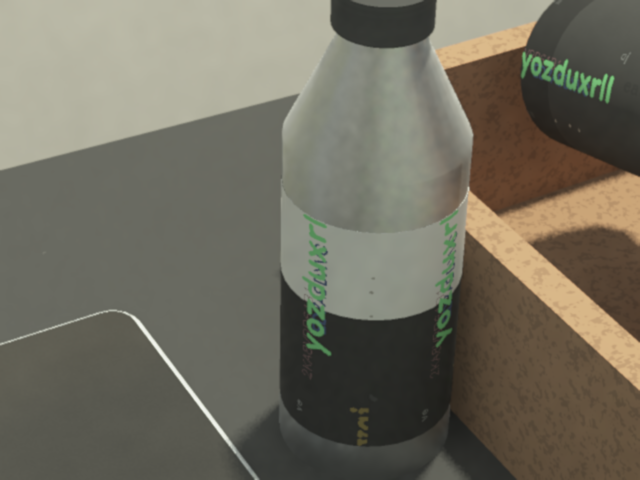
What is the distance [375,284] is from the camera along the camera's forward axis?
20.76 inches

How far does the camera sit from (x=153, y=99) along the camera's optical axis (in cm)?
118.7

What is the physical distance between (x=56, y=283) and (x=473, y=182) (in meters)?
0.161

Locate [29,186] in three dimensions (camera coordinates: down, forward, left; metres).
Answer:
(-0.021, 0.705, 0.115)

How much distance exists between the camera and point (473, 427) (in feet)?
1.945

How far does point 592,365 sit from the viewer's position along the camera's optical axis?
0.517 m

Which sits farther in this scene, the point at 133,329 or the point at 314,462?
the point at 133,329

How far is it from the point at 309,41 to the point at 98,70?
155 millimetres

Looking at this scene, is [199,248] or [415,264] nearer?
[415,264]

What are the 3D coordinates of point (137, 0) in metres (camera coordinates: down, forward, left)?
(-0.153, 1.138, 0.117)

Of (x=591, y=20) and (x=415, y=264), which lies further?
(x=591, y=20)

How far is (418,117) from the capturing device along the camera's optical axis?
506 mm

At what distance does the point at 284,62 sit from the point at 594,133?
0.646 m

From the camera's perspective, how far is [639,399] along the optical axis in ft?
1.642

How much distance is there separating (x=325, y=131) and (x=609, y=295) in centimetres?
18.4

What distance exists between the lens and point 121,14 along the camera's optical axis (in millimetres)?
1138

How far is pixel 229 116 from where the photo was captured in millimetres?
750
